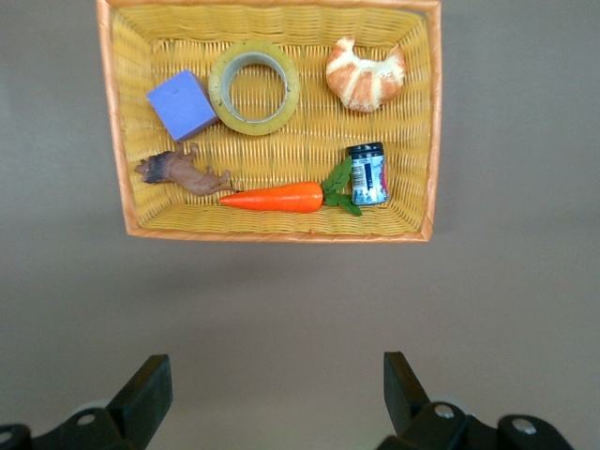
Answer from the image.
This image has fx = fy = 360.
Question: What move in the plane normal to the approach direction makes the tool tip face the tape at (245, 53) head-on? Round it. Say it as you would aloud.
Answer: Five centimetres to the left, then twenty-three centimetres up

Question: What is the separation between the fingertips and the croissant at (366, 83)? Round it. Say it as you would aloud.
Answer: Thirty-seven centimetres

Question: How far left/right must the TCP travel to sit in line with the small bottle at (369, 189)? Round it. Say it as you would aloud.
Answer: Ten centimetres to the right

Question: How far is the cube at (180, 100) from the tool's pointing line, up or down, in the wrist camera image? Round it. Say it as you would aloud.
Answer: Eighteen centimetres up

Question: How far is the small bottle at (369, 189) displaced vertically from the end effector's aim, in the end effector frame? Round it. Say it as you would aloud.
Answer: Seven centimetres up

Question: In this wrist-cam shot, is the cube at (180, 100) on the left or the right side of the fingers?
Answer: Left

